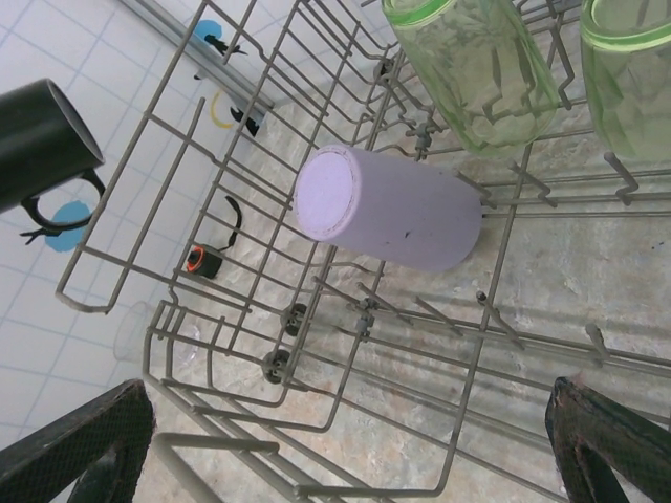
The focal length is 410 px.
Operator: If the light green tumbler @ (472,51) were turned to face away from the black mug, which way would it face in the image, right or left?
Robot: Right.
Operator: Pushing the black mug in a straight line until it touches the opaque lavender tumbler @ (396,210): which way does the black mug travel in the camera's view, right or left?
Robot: Right.
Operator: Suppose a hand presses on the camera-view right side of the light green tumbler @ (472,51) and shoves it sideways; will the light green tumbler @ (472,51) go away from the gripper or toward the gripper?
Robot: Toward the gripper.
